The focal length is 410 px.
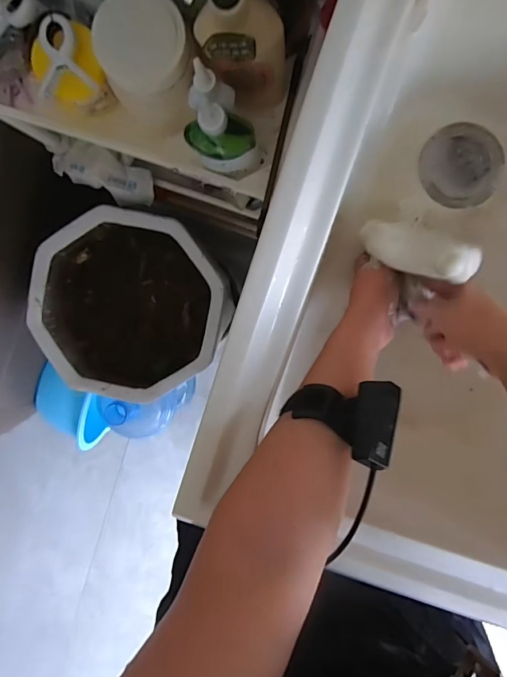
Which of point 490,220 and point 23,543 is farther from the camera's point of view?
point 23,543

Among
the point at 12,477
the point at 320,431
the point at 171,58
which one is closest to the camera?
the point at 320,431

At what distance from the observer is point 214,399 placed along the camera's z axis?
359 mm

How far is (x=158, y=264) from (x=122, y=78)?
0.39 metres

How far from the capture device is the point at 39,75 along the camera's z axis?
0.51 m

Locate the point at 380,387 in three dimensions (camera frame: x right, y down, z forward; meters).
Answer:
(0.109, 0.042, 0.345)

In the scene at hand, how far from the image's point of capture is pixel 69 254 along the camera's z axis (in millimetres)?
815

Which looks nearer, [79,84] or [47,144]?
[79,84]

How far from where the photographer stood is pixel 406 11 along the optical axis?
0.33m

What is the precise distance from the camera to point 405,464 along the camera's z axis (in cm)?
59.8

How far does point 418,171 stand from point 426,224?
0.07 metres

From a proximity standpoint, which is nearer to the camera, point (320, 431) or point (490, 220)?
point (320, 431)

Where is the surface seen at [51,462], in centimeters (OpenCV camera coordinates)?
(-65.5, 40.2, 137.7)

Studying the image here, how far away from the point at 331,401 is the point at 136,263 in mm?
607

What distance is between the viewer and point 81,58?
1.641ft

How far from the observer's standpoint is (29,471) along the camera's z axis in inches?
54.30

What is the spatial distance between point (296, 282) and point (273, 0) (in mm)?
310

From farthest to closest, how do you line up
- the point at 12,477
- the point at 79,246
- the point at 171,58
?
the point at 12,477 → the point at 79,246 → the point at 171,58

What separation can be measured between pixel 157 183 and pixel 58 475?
1075 mm

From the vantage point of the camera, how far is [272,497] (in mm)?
310

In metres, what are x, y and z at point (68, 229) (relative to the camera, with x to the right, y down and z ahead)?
(-0.323, -0.191, 0.739)

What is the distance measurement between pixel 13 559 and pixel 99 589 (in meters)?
0.32

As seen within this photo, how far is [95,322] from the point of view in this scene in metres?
0.85
